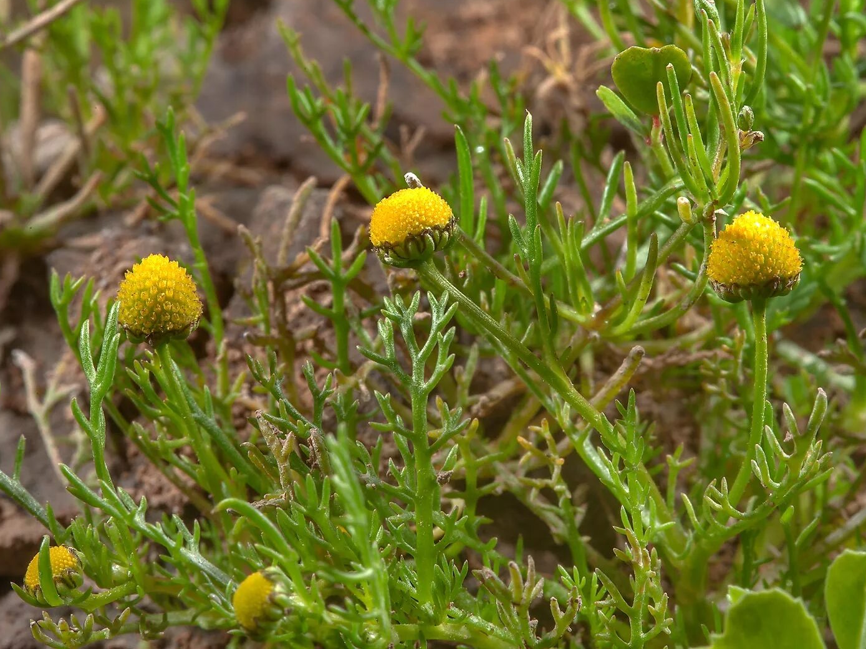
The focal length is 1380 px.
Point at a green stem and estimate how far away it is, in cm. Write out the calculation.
Pixel: (567, 398)
Edges: (429, 259), (681, 548)
Apparent span = sqrt((681 - 429)^2 + (548 - 259)^2) = 383 px
Actual span: about 3.9 cm
Depth = focal length * actual span / apparent span = 1380 * 3.9 / 383 = 14.1 cm
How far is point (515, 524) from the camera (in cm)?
17.6
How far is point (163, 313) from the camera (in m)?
0.136
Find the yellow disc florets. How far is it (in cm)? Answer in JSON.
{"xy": [754, 259], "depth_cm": 12.7}
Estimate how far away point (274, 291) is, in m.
0.172
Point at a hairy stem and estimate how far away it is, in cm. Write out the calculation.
Pixel: (756, 400)
Edges: (736, 504), (764, 299)
Apparent span = sqrt((764 - 736)^2 + (504 - 299)^2) = 207 px
Actual span: about 2.0 cm
Depth = focal length * actual span / apparent span = 1380 * 2.0 / 207 = 13.3 cm
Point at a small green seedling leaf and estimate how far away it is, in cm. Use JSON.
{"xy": [648, 74], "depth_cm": 14.2}
